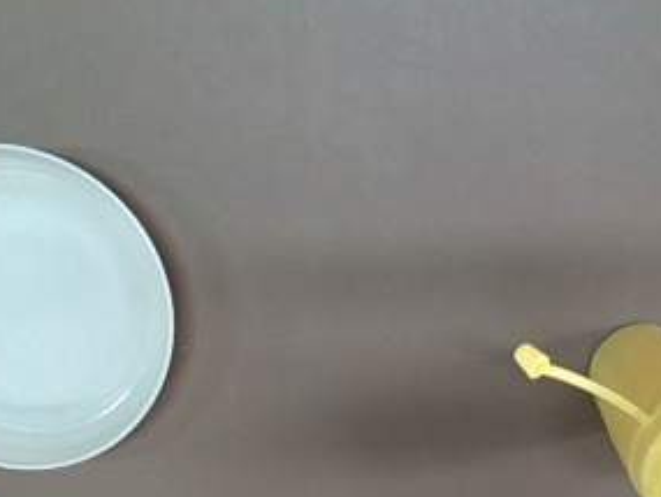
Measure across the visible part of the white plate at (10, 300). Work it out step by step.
Real size ≈ 19.7 cm
Edges: (10, 147), (10, 467)
Size in the image = 467 - 147 = 320 px
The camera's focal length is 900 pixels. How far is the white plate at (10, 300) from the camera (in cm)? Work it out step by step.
Distance = focal length · real size / size in the image = 900 · 19.7 / 320 = 55.4 cm
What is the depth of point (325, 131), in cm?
52.1
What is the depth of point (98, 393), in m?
0.562
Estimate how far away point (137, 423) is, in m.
0.549
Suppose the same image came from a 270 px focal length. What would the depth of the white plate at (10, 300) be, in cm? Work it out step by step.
Distance = focal length · real size / size in the image = 270 · 19.7 / 320 = 16.6 cm
